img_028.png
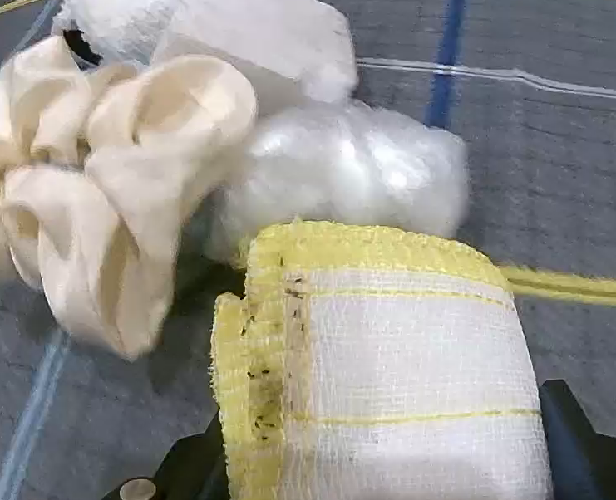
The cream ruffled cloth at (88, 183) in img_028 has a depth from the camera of 0.103 meters.
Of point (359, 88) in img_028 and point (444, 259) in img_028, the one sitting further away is point (359, 88) in img_028.
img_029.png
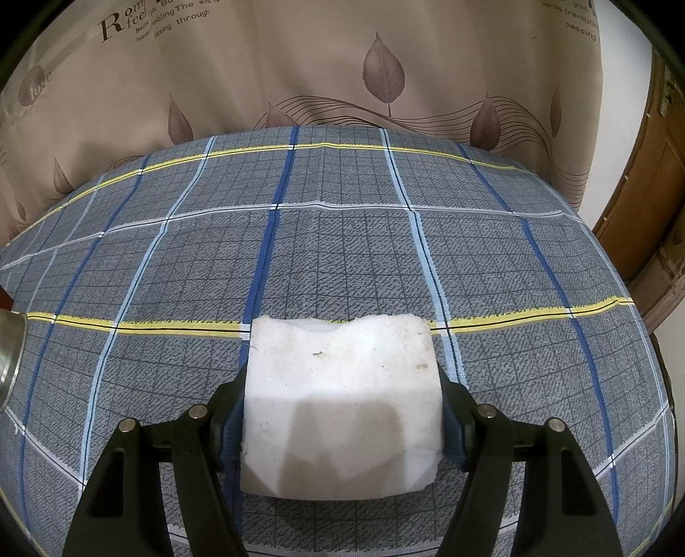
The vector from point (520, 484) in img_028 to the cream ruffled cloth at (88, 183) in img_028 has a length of 0.106 meters.
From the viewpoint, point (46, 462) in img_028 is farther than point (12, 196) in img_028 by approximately 0.021 meters.
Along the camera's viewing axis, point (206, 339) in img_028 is 0.143 meters out.
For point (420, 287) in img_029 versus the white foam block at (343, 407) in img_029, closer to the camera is the white foam block at (343, 407) in img_029.
